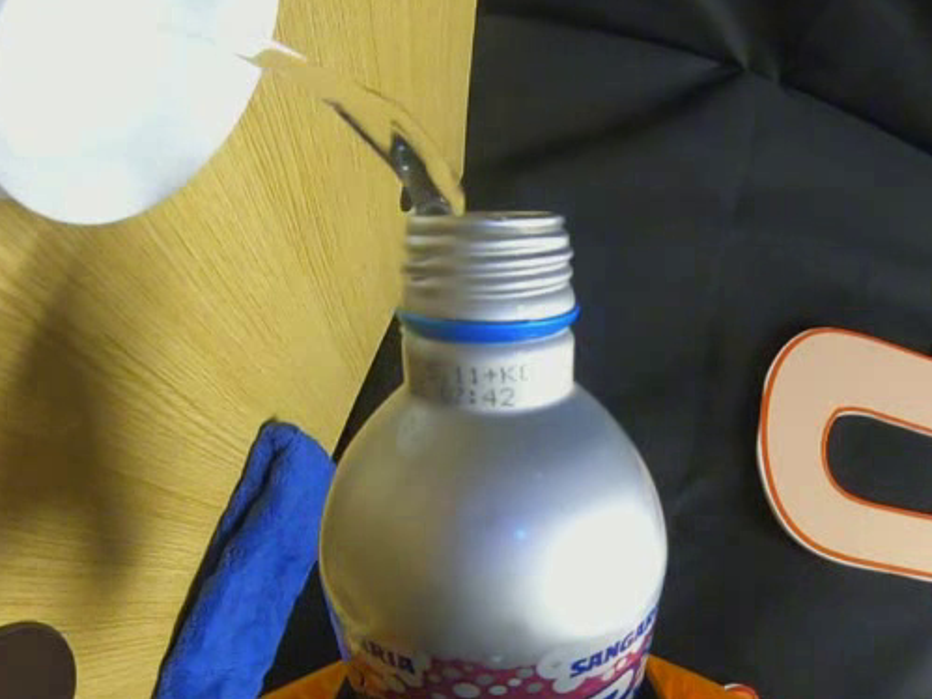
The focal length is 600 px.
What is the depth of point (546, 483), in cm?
8.5
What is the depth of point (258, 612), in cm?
31.8
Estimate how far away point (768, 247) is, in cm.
58.3
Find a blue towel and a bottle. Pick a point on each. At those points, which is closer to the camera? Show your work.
Blue towel: at (266, 542), depth ≈ 30.2 cm
Bottle: at (490, 524), depth ≈ 8.2 cm
Comparison: 8.2 < 30.2
Closer to the camera: bottle
